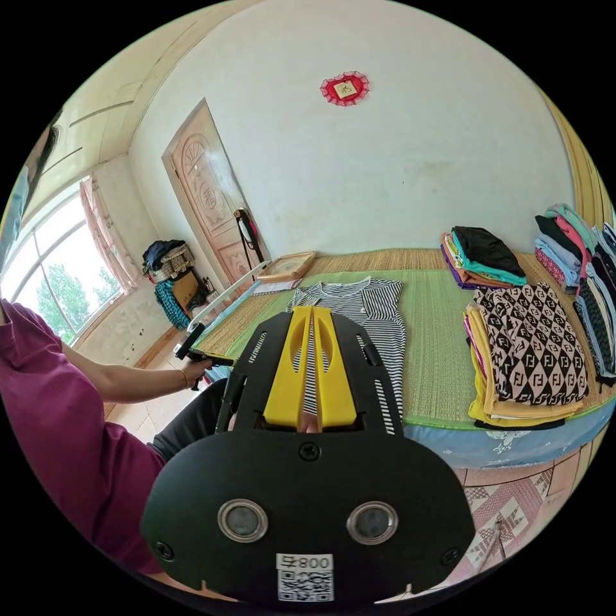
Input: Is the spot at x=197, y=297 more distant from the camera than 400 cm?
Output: No
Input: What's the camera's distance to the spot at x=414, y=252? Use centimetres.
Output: 102
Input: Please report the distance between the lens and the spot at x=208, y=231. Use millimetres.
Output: 1928
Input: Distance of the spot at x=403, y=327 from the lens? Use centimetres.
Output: 60
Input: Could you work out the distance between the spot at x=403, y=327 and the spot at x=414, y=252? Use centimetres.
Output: 70
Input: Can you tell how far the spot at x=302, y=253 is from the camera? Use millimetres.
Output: 1454
